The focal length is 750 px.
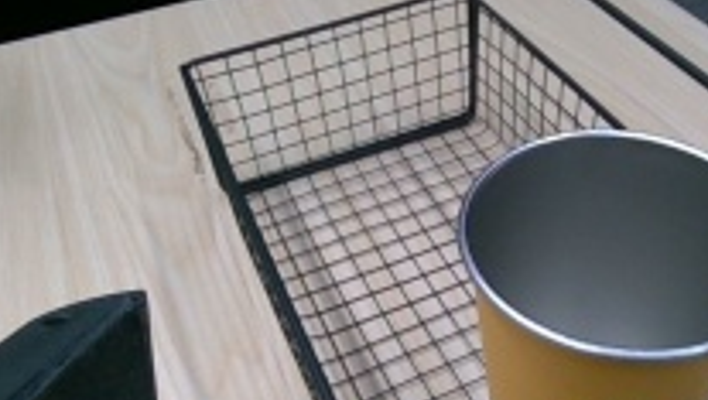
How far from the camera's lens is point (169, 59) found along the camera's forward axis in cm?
50.8

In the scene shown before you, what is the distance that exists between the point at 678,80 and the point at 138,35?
358mm

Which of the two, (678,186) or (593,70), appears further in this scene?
(593,70)

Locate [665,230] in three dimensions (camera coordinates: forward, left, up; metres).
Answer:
(0.226, -0.098, -0.010)

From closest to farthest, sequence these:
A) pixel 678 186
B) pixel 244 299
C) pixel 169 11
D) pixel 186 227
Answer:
pixel 678 186 < pixel 244 299 < pixel 186 227 < pixel 169 11

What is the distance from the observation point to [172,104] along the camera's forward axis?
0.47 meters

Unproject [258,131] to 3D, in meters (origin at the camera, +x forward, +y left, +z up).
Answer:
(0.439, 0.053, 0.038)

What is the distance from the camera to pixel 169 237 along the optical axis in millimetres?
379

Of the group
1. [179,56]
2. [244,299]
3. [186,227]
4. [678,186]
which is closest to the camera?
[678,186]

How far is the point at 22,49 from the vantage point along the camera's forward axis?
54.0cm

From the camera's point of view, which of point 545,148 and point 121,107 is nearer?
point 545,148

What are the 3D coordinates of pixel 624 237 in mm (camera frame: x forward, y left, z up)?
(237, -89, -12)

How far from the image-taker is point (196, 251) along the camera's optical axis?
36.9 cm

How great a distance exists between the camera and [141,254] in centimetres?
37.1

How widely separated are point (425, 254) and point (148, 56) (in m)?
0.26

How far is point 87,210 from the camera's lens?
1.315 ft

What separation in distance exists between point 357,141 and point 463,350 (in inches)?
6.14

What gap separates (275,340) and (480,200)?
0.15 meters

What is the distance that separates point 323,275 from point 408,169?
8.5 centimetres

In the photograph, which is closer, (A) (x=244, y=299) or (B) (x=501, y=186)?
(B) (x=501, y=186)

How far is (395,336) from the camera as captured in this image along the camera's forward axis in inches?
12.35

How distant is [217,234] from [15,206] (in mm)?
115

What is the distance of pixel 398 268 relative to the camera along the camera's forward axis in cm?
34.5
